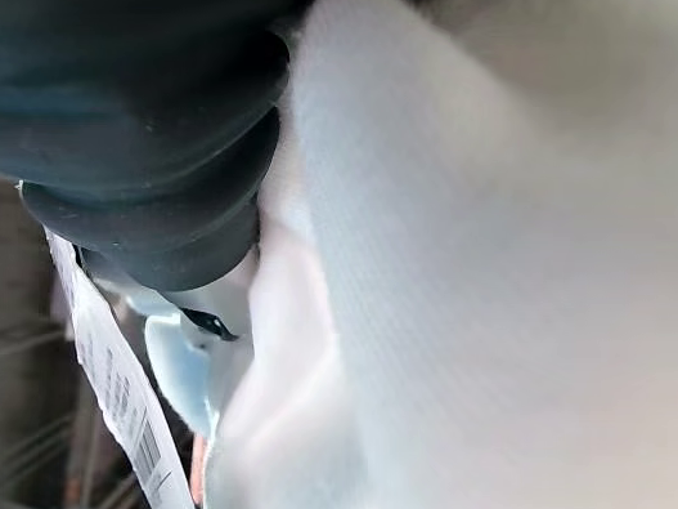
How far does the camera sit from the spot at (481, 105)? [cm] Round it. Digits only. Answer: 6
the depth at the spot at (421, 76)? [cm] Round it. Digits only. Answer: 6
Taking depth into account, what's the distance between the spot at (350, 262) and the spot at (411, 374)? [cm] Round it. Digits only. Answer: 2
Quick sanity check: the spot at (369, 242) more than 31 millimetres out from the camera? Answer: Yes
